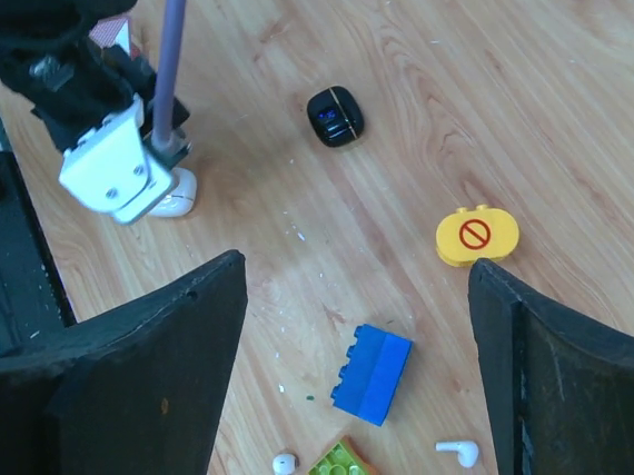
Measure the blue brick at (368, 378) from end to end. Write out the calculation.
Physical size ≈ 6.2 cm
Edges: (355, 415), (385, 333)
Size in the image = √((385 − 355)² + (415 − 333)²) = 87 px
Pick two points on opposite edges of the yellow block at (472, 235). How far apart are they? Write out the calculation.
Physical size ≈ 6.4 cm
Edges: (437, 241), (519, 227)
Size in the image = √((519 − 437)² + (241 − 227)²) = 83 px
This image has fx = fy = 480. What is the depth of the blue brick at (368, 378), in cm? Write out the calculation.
Depth = focal length × physical size / size in the image = 480 × 6.2 / 87 = 34.2 cm
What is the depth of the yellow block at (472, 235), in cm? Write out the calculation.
Depth = focal length × physical size / size in the image = 480 × 6.4 / 83 = 37.0 cm
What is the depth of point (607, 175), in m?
0.400
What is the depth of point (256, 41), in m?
0.472
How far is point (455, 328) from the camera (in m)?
0.384
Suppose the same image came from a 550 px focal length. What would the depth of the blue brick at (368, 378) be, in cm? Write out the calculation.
Depth = focal length × physical size / size in the image = 550 × 6.2 / 87 = 39.2 cm
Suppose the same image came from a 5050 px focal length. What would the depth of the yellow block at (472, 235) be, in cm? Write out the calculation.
Depth = focal length × physical size / size in the image = 5050 × 6.4 / 83 = 389.4 cm
